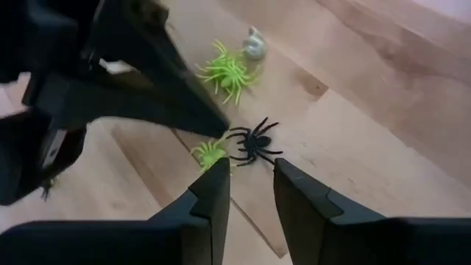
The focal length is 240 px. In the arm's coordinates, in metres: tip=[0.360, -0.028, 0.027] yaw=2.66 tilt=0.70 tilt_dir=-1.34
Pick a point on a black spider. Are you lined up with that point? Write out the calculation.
Black spider: pixel (253, 141)
Where the gripper would land if lowered straight down: (277, 169)
Offset right in the picture ≈ -0.014 m
Offset up in the picture ≈ 0.016 m
Picture right, in the arm's axes = (cos(yaw), sin(yaw)) = (cos(2.66), sin(2.66)) = (-0.886, 0.463)
Picture up, in the arm's axes = (-sin(yaw), cos(yaw)) = (-0.463, -0.886)
Move = offset right × picture right + offset up × picture up = -0.014 × (-0.886, 0.463) + 0.016 × (-0.463, -0.886) = (0.005, -0.021) m
New position = tip + move = (0.360, -0.028) + (0.005, -0.021) = (0.365, -0.049) m
Length of the move = √(0.005² + (-0.021)²) = 0.022 m
Lined up (within 0.02 m)? 0.022 ≥ 0.02, so no
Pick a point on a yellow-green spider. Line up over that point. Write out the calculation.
Yellow-green spider: pixel (211, 153)
Where the gripper would land if lowered straight down: (277, 169)
Offset right in the picture ≈ -0.042 m
Offset up in the picture ≈ 0.010 m
Picture right, in the arm's axes = (cos(yaw), sin(yaw)) = (cos(2.66), sin(2.66)) = (-0.886, 0.463)
Picture up, in the arm's axes = (-sin(yaw), cos(yaw)) = (-0.463, -0.886)
Move = offset right × picture right + offset up × picture up = -0.042 × (-0.886, 0.463) + 0.010 × (-0.463, -0.886) = (0.033, -0.028) m
New position = tip + move = (0.360, -0.028) + (0.033, -0.028) = (0.393, -0.056) m
Length of the move = √(0.033² + (-0.028)²) = 0.043 m
Lined up to begin with (within 0.02 m)? 0.043 ≥ 0.02, so no
